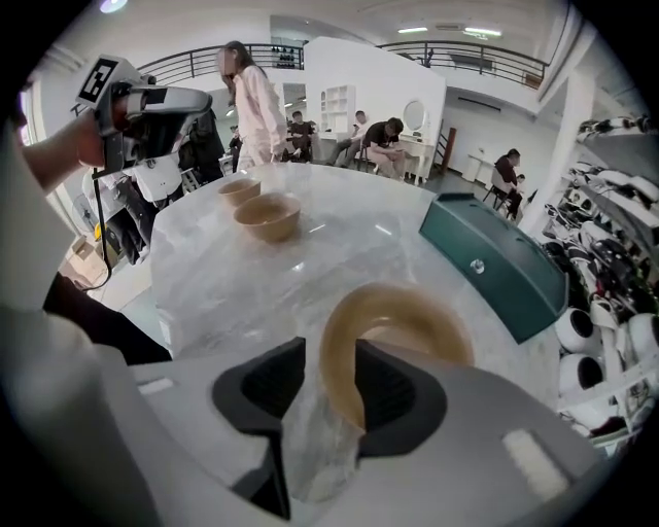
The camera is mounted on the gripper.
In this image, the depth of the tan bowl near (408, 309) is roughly 136 mm.
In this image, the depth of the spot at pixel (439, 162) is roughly 3564 mm.
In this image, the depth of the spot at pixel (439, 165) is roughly 3552 mm.
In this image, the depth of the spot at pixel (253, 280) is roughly 203 mm.
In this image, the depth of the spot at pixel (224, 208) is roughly 371 mm.
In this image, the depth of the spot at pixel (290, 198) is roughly 273 mm.
